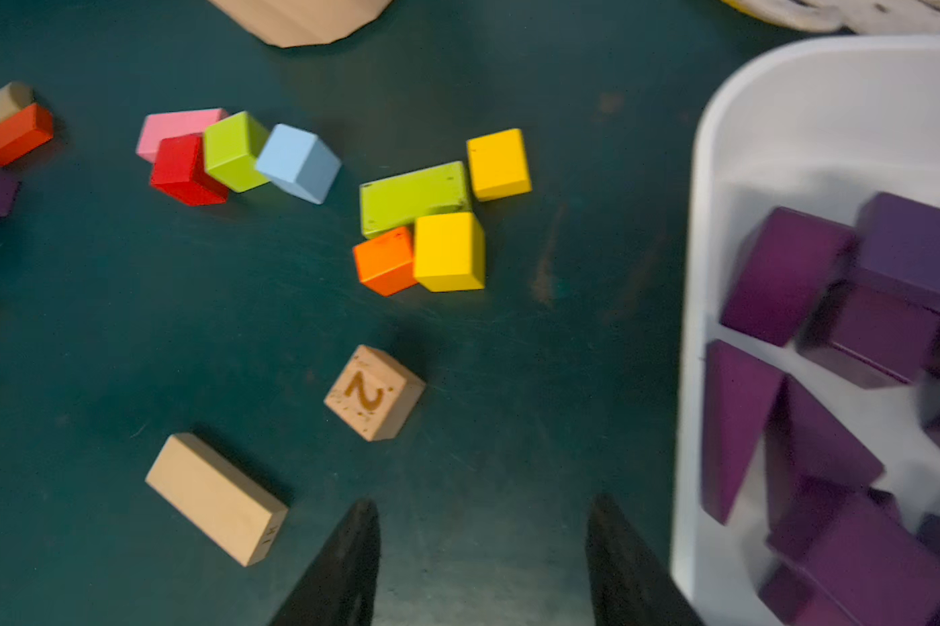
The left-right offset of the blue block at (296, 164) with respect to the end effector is 4.1in left.
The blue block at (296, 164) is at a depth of 10.1in.
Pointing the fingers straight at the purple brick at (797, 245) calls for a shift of 5.0in right and 0.6in up.
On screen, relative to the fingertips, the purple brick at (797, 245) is higher.
